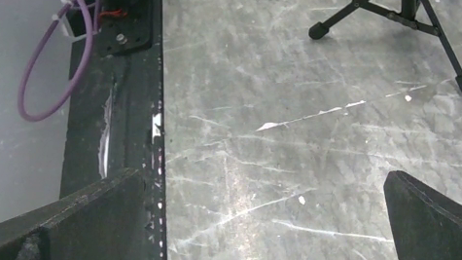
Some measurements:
(1) What's the horizontal offset of the black base rail at column 133, row 42 from the tool tip in this view? Answer in m.
Solution: left 0.175 m
(2) How much farther forward along the approach axis is the black base rail at column 133, row 42 than the fingertips? Answer in m.
Solution: approx. 0.339 m
